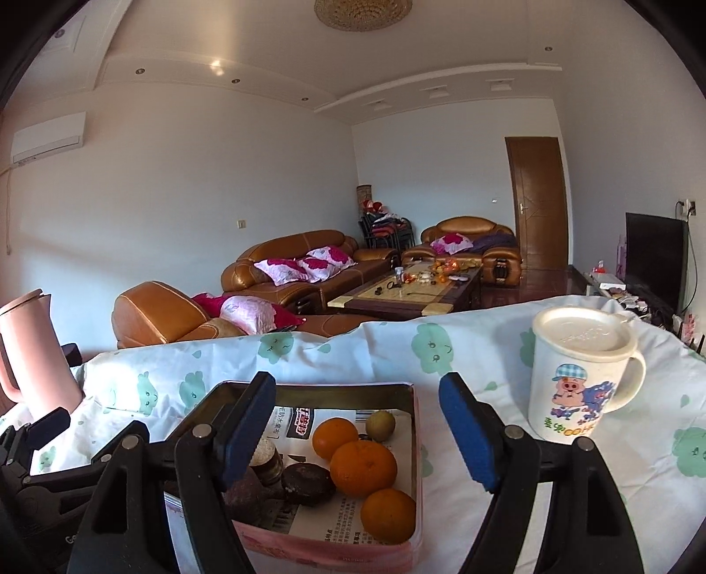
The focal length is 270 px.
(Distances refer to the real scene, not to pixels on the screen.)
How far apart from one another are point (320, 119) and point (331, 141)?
1.433 feet

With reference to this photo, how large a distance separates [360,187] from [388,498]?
4.880m

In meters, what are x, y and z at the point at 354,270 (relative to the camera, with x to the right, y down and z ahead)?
(-0.012, -0.376, 2.982)

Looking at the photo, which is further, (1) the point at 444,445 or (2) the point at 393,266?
(2) the point at 393,266

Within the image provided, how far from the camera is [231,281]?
2405 millimetres

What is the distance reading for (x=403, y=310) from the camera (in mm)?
1472

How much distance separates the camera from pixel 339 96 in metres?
3.118

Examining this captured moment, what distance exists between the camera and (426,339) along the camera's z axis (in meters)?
0.280

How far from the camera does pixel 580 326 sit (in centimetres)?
17.0

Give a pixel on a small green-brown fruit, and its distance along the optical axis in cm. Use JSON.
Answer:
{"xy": [381, 425], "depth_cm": 21.1}

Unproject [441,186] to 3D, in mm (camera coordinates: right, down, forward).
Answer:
(1339, -1859, 3845)

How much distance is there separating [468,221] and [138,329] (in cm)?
391.4

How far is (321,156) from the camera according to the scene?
366.3cm

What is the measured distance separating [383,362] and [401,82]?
392.2cm

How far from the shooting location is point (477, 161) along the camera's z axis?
3.448m

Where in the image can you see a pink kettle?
(31, 353)

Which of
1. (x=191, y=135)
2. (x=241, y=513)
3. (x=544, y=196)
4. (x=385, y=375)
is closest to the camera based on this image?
(x=241, y=513)

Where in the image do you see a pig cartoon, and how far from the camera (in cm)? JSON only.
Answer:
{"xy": [577, 375], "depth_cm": 13.6}

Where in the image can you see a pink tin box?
(411, 445)

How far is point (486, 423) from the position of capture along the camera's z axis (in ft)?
0.245

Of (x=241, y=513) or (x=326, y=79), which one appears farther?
(x=326, y=79)
